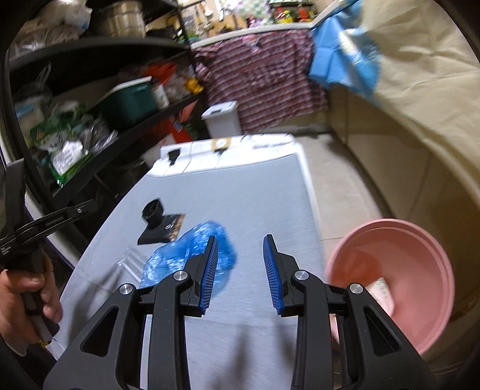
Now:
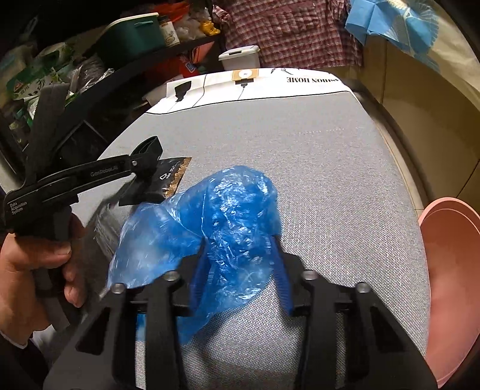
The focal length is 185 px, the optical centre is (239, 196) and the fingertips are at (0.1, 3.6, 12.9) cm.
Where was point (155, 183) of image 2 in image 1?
[162, 230]
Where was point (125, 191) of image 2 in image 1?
[142, 235]
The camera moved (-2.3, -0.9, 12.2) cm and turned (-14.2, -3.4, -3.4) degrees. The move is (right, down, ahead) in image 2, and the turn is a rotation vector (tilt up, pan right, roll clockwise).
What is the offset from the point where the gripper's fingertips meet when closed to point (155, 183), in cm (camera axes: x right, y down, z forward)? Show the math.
Match in image 1: (162, 230)
Lens distortion: too large to triangulate
Depth by eye ≈ 19.5 cm
Right of the camera ≈ -9.7 cm
Down from the camera ≈ -1.6 cm
Offset = (right, down, depth) − fingertips = (-9.7, -1.6, 19.5) − (0.1, 3.6, 12.9) = (-9.8, -5.2, 6.6) cm
Between the fingers? no
